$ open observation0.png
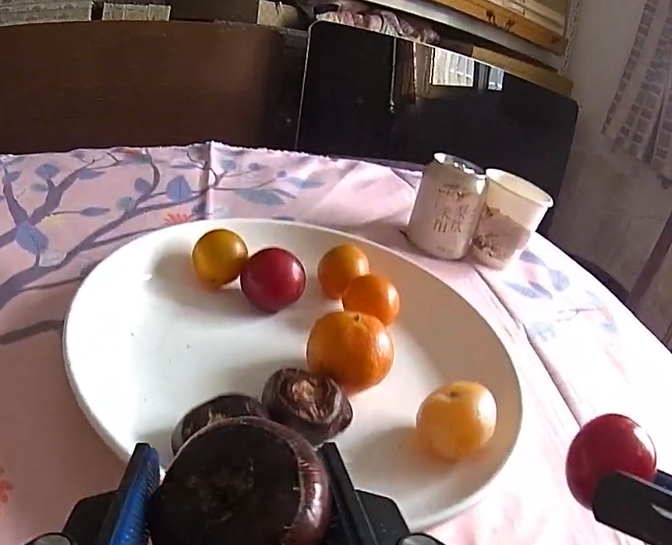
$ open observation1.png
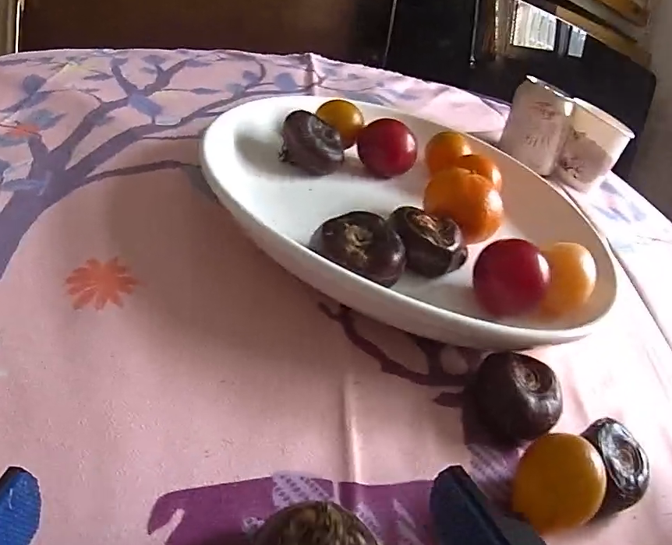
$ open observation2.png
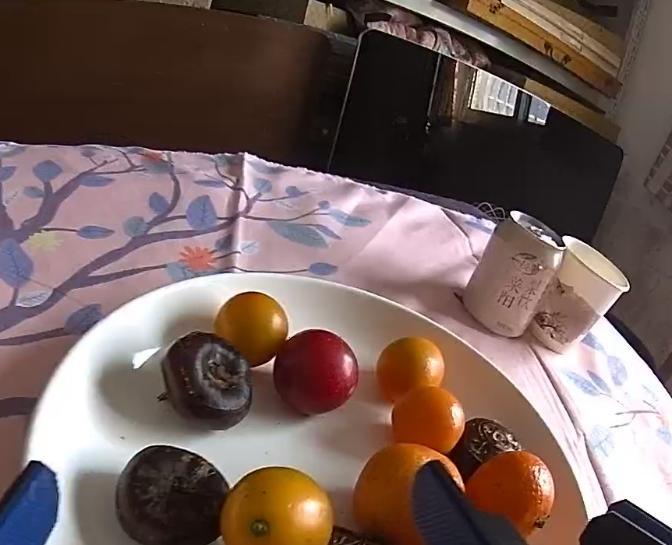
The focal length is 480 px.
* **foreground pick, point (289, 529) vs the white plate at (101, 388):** Point (289, 529)
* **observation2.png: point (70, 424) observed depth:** 15 centimeters
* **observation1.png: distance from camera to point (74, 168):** 26 centimeters
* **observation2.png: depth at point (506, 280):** 36 centimeters
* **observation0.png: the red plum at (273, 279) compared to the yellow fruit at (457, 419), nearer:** The yellow fruit
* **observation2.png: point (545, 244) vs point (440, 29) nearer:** Point (545, 244)
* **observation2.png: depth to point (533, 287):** 36 centimeters
